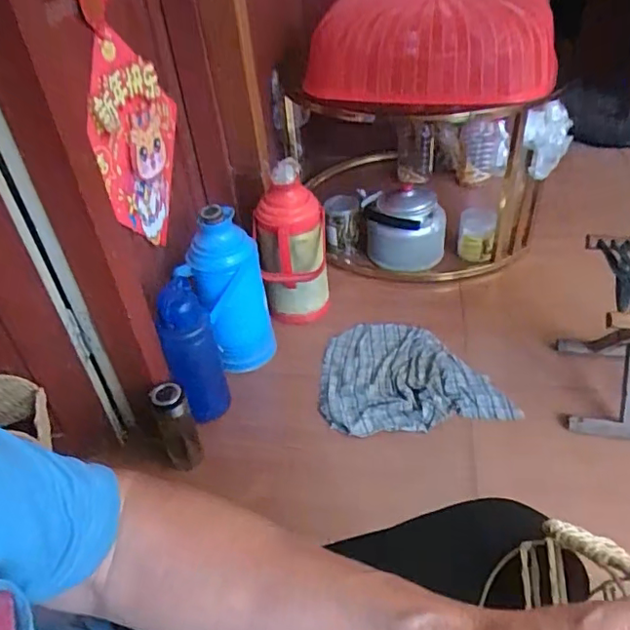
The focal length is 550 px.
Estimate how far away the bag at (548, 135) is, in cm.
131.7
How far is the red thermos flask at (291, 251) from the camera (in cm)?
126.4
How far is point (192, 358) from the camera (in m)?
1.052
